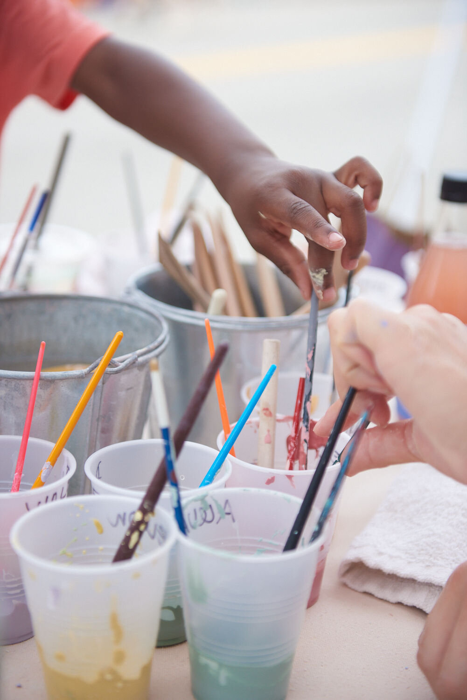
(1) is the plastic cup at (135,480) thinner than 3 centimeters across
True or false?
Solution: False.
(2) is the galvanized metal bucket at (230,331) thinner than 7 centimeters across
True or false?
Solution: False.
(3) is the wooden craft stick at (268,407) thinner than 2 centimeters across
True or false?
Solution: True.
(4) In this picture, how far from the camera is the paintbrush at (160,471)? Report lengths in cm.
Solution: Approx. 47.8 centimeters.
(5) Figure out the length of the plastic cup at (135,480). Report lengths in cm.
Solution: Approx. 11.1 centimeters.
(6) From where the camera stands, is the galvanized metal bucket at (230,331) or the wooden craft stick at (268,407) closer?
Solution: The wooden craft stick.
